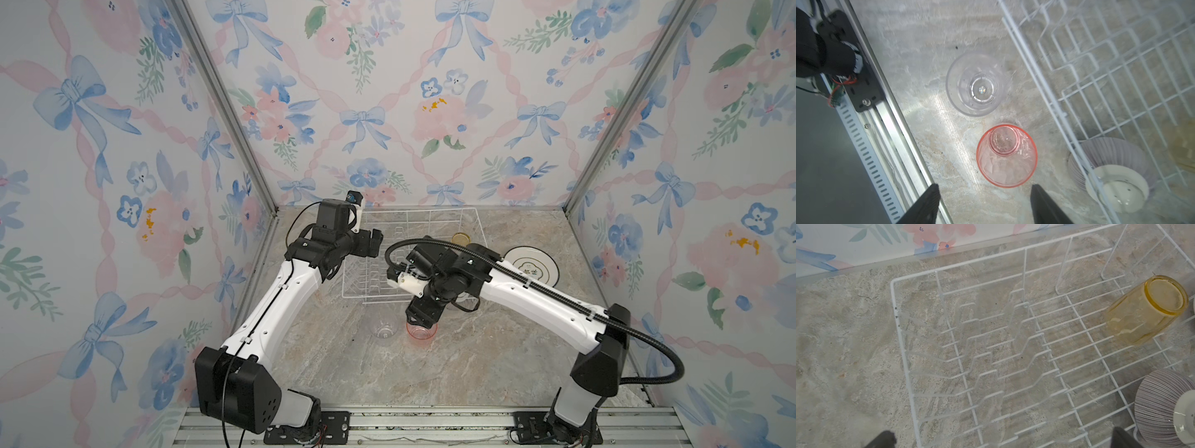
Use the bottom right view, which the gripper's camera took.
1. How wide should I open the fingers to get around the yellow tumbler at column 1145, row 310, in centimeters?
Approx. 7.4cm.
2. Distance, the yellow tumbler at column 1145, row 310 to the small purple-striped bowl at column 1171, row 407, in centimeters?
Approx. 12.7cm.
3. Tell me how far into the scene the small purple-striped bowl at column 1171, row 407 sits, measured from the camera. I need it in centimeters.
Approx. 28.1cm.
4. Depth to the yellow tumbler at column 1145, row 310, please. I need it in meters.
Approx. 0.307m.
